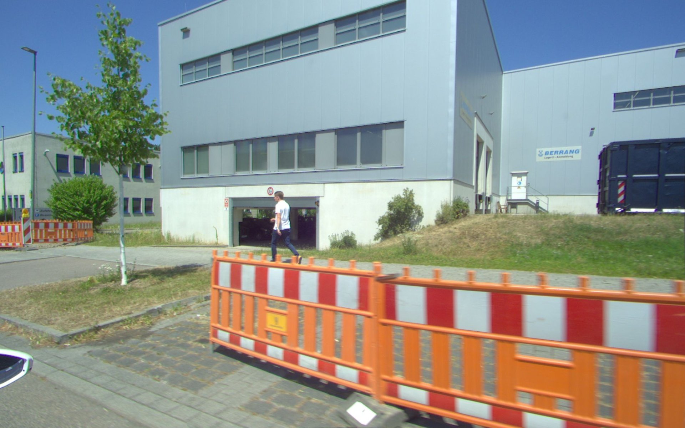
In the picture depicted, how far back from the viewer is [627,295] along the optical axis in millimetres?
5506

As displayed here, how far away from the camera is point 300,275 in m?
7.70

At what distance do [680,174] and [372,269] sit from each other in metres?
10.5

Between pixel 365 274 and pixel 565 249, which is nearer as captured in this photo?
pixel 365 274

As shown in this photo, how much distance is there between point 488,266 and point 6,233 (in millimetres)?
19772

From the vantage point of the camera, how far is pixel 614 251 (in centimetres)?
880

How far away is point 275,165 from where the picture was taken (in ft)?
58.9

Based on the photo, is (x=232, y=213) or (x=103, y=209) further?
(x=103, y=209)

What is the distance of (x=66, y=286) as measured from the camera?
697 cm

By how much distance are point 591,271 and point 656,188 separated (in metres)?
6.68

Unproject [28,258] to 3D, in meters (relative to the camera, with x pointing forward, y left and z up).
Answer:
(11.87, 10.66, -1.22)

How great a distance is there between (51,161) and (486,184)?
114 feet

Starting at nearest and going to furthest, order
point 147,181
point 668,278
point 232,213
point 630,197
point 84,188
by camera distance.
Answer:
point 668,278, point 630,197, point 232,213, point 84,188, point 147,181

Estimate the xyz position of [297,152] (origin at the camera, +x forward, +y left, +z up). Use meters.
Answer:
(17.25, 2.26, 3.22)

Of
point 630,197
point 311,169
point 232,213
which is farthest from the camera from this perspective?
point 232,213

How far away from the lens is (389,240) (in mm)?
13865

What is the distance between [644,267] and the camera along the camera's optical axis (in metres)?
6.83

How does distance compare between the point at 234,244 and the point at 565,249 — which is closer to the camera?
the point at 565,249

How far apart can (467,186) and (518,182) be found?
1546 cm

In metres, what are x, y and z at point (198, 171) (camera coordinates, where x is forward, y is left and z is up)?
(20.90, 8.63, 2.80)

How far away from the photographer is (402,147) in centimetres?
1459

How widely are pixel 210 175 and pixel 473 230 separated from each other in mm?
15103

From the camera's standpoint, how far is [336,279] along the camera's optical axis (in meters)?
7.14
